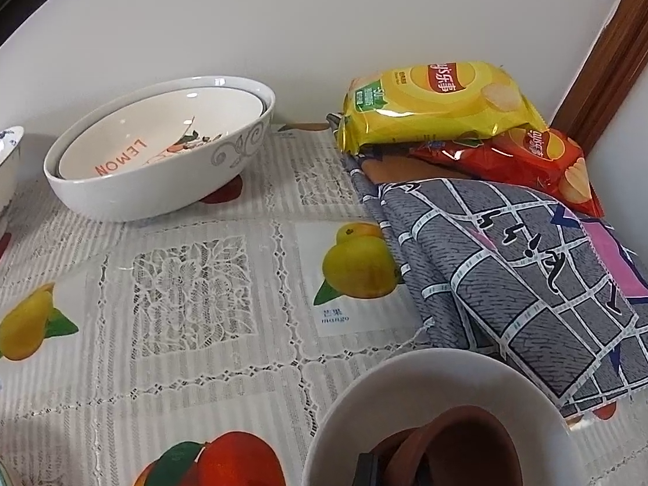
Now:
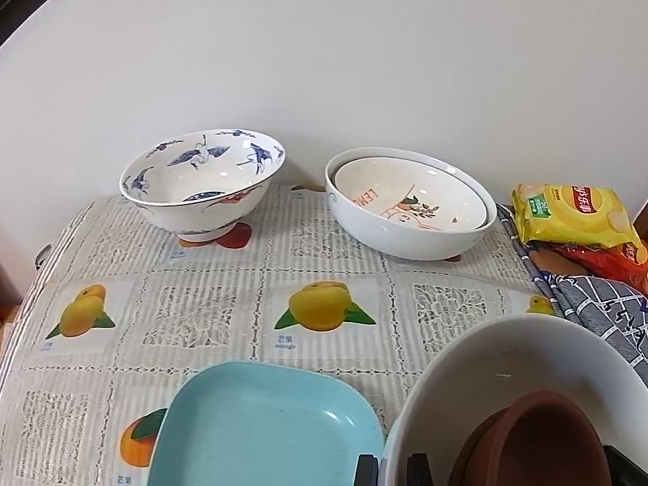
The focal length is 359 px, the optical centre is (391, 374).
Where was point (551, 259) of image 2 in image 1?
[401, 167]
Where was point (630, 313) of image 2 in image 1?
[532, 229]
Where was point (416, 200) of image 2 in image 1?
[195, 135]
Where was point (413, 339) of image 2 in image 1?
[121, 342]
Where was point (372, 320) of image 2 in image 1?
[75, 327]
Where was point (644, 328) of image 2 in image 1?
[563, 250]
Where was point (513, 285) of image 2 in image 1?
[318, 214]
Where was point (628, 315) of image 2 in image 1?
[529, 231]
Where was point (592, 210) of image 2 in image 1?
[458, 87]
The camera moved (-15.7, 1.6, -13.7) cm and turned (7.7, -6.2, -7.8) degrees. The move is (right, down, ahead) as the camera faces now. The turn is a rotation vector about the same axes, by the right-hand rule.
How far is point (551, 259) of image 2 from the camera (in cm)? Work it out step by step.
In image 1: (401, 167)
Lens distortion: too large to triangulate
Estimated depth ≈ 44.4 cm
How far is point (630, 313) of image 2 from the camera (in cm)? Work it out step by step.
In image 1: (532, 229)
Lens distortion: too large to triangulate
Estimated depth ≈ 37.4 cm
